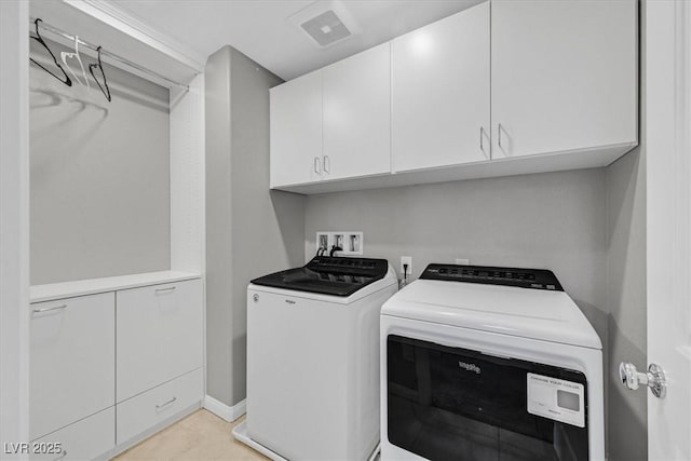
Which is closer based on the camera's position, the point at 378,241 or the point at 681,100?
the point at 681,100

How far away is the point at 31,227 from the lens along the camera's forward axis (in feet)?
5.04

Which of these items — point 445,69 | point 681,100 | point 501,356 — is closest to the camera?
point 681,100

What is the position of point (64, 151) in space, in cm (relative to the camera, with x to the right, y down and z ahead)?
(-166, -46, 166)

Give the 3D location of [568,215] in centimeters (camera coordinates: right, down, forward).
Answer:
(118, -8, 149)

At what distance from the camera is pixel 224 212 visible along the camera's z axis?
1878mm

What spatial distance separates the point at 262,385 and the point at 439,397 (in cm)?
98

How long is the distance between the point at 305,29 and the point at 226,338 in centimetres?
200

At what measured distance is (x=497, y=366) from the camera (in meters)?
1.01

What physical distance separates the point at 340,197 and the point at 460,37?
1260 mm

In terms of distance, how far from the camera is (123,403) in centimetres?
156

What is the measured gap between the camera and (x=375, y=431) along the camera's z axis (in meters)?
1.53

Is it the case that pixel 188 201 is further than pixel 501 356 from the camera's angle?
Yes

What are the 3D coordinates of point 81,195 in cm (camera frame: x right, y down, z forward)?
(-162, -21, 173)

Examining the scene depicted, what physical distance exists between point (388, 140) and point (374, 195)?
0.56 m

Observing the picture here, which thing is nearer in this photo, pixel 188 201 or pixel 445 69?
pixel 445 69

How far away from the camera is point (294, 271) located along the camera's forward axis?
202cm

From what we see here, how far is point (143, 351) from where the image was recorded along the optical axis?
1646mm

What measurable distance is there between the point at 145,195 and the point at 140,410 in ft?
4.52

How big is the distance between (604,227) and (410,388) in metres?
1.25

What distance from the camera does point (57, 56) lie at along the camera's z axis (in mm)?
1659

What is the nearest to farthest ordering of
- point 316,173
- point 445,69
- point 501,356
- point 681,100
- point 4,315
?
1. point 4,315
2. point 681,100
3. point 501,356
4. point 445,69
5. point 316,173

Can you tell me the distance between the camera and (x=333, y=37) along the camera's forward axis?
1.73 metres
